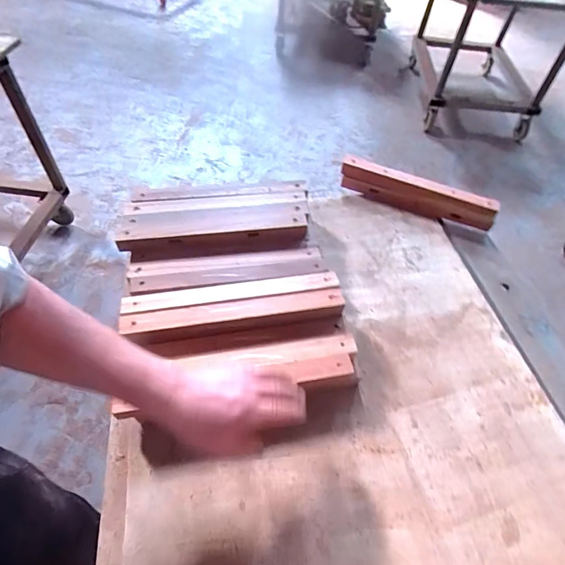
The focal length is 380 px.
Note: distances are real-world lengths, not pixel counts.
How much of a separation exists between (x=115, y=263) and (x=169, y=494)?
4.076ft

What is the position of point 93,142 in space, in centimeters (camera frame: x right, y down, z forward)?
(-102.3, -76.0, 202.6)

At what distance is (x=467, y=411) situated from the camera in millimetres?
577

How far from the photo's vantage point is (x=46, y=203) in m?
1.553

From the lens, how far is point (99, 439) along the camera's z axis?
118.6 cm

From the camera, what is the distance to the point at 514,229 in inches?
74.88

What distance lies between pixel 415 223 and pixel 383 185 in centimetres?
10.6

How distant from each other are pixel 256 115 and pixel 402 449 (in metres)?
2.244

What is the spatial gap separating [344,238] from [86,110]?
78.56 inches

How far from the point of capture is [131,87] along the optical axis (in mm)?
2435

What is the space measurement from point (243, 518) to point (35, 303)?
354mm

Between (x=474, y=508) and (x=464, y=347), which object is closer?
(x=474, y=508)

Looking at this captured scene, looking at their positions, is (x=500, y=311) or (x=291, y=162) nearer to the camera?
(x=500, y=311)

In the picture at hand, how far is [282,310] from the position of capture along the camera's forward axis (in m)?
0.560

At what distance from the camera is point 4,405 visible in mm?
1232

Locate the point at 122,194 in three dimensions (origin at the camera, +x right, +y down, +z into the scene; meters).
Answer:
(-0.778, -0.429, 1.829)

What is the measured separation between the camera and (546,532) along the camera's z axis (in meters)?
0.492

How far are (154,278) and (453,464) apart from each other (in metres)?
0.513

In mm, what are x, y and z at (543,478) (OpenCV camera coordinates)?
(351, 264, 531)

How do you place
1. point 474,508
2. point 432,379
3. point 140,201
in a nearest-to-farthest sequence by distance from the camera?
1. point 474,508
2. point 432,379
3. point 140,201

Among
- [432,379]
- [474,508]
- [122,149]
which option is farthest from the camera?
[122,149]

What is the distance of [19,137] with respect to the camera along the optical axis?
1.957 meters

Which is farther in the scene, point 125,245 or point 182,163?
point 182,163
